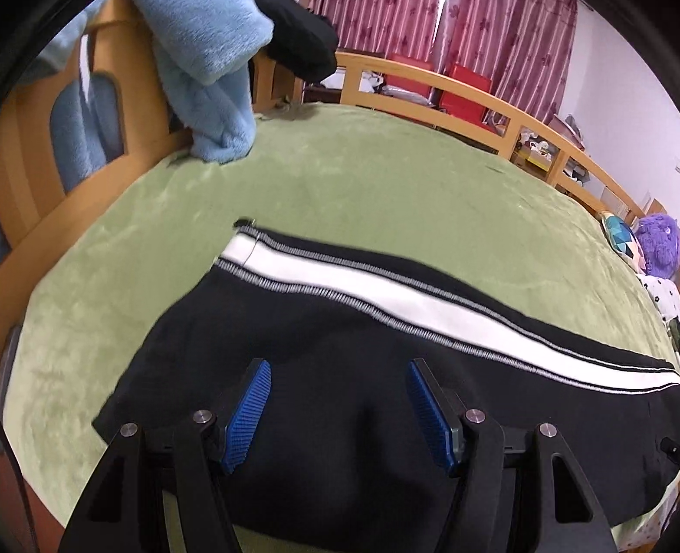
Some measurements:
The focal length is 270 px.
**The surface at (x=225, y=81) is how far from the camera? Give it in millimeters.**
about 363 mm

**Range to the light blue fleece garment near (x=211, y=80)? Give it in millimeters.**
about 296 mm

**the depth at the surface at (x=256, y=179)? Give it in millimeters.**
about 384 mm

**What is the distance between the camera and the surface at (x=445, y=428)? Give it in millimeters.**
about 62 mm

**Farther one, the surface at (x=252, y=146) or the surface at (x=435, y=351)?**
the surface at (x=252, y=146)

**For this image, determine the depth of the surface at (x=243, y=395). Give it in millimeters.**
about 84 mm

**Say how far the light blue fleece garment near (x=211, y=80) is from the surface at (x=445, y=428). Give it in millimeters.**
about 477 mm

**Guess how far the surface at (x=274, y=155) is from the lens. Give it in millimeters.**
about 463 mm

